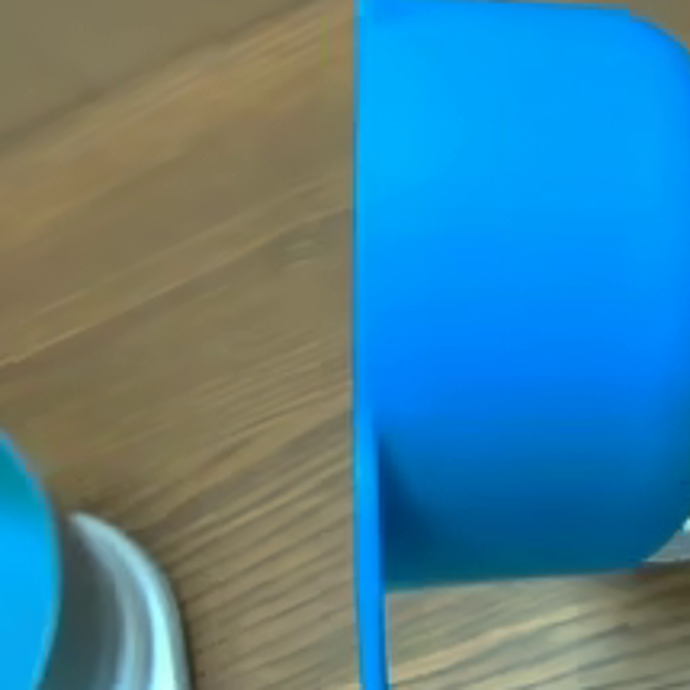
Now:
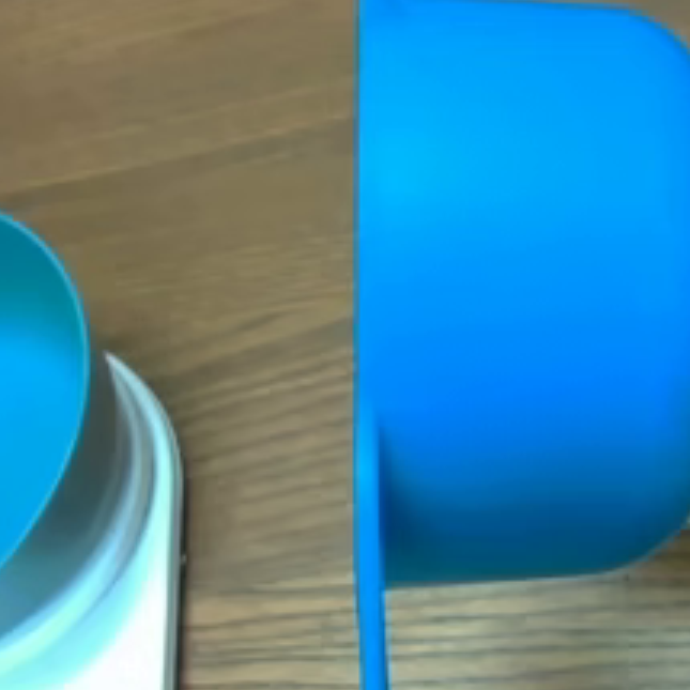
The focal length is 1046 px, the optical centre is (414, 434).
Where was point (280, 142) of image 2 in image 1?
[213, 277]
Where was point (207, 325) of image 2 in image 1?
[176, 467]
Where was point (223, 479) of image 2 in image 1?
[220, 613]
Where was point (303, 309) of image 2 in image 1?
[264, 432]
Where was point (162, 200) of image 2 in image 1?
[112, 357]
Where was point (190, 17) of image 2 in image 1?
[108, 178]
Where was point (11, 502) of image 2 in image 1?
[16, 683]
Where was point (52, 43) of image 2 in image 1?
out of view
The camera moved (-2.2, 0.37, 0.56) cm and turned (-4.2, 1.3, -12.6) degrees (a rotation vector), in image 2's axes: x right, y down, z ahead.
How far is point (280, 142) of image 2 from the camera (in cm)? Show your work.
In image 1: (213, 277)
Lens distortion: small
With the camera's turn undone = (213, 277) rotated by (4.2, -1.3, 12.6) degrees = (234, 154)
Parallax in x = 234 - 280 = -46 px
Pixels from centre = 234 - 414 = -180 px
Depth = (focal length * move right - pixels from centre * move ahead) / parallax = (1046 * (-2.2) - (-180) * 0.56) / (-46) = (-2301.2 - (-100.8)) / (-46) = -2200.4 / (-46) = 47.8 cm
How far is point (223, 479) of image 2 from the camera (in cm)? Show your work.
In image 1: (220, 613)
Lens distortion: small
With the camera's turn undone = (220, 613) rotated by (4.2, -1.3, 12.6) degrees = (171, 487)
Parallax in x = 171 - 223 = -52 px
Pixels from centre = 171 - 414 = -243 px
Depth = (focal length * move right - pixels from centre * move ahead) / parallax = (1046 * (-2.2) - (-243) * 0.56) / (-52) = (-2301.2 - (-136.08)) / (-52) = -2165.12 / (-52) = 41.6 cm
